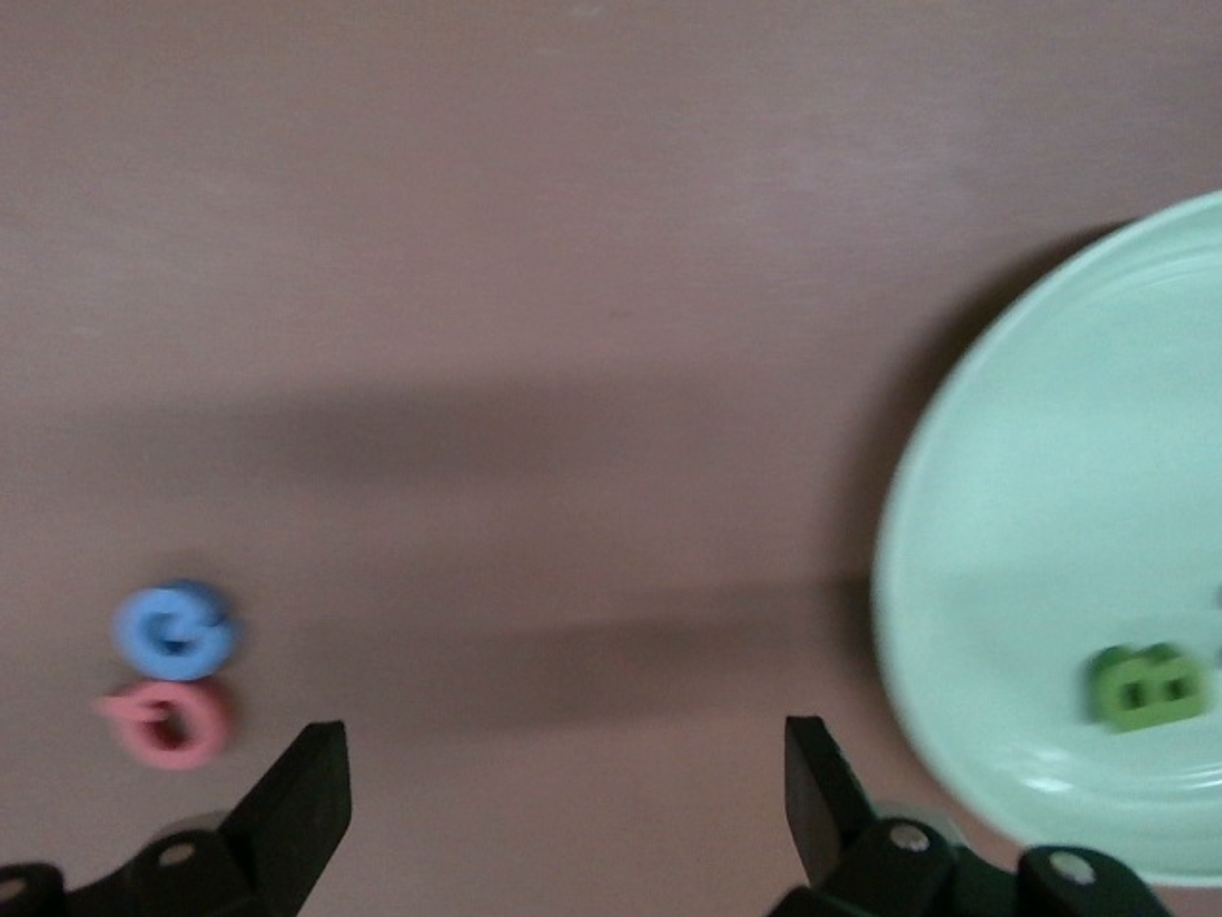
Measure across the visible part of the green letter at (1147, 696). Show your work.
Real size: about 2.5 cm
Endpoints: (1140, 648), (1152, 727)
Apparent size = sqrt((1152 - 1140)^2 + (727 - 648)^2) = 80 px
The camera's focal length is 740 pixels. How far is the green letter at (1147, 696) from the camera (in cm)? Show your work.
Depth = focal length * real size / apparent size = 740 * 2.5 / 80 = 23.1 cm
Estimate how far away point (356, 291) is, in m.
0.214
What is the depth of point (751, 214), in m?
0.205
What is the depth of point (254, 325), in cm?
21.7
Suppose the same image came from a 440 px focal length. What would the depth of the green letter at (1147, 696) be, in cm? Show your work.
Depth = focal length * real size / apparent size = 440 * 2.5 / 80 = 13.8 cm
